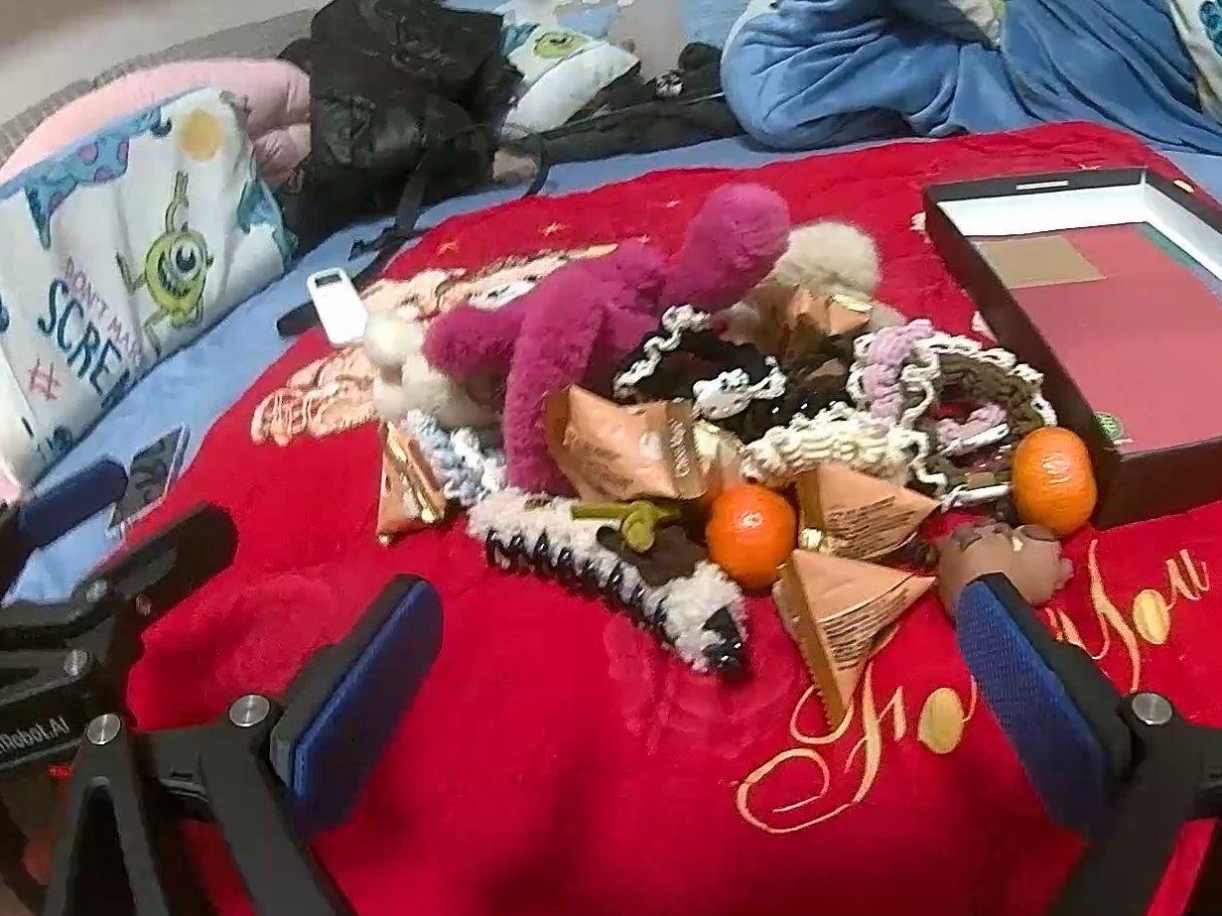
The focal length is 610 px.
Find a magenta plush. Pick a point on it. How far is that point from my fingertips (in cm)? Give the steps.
Where the fingertips would meet: at (703, 568), depth ≈ 12.9 cm
Magenta plush: at (565, 333), depth ≈ 22.4 cm
Ahead = object depth − fingertip depth = 22.4 − 12.9 = 9.5 cm
Right of the fingertips ≈ -5.1 cm
Down from the fingertips ≈ -6.1 cm
Distance = √(ahead² + right² + down²) = √(9.5² + (-5.1)² + (-6.1)²) = 12.4 cm
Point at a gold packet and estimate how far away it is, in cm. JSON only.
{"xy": [836, 606], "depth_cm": 16.9}
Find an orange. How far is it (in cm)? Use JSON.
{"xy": [1050, 468], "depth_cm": 18.4}
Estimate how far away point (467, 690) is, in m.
0.196
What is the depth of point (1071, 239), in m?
0.374
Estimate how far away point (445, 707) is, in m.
0.192
